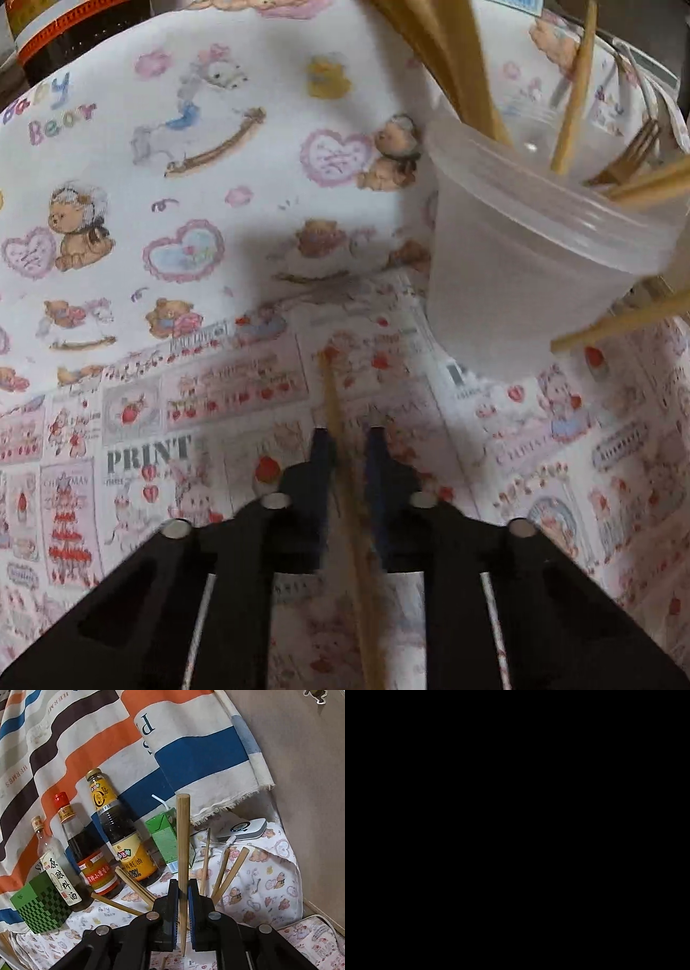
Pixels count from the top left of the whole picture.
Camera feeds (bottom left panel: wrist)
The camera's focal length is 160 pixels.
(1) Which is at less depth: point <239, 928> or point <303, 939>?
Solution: Point <239, 928>
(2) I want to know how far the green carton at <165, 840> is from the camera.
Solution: 27.8cm
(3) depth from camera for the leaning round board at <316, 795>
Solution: 13.8cm
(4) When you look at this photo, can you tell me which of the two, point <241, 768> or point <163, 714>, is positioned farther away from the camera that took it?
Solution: Point <241, 768>
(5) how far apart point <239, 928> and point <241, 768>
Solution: 23.7cm
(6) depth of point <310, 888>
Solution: 20.4cm
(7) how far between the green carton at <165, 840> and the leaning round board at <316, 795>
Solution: 24.1cm
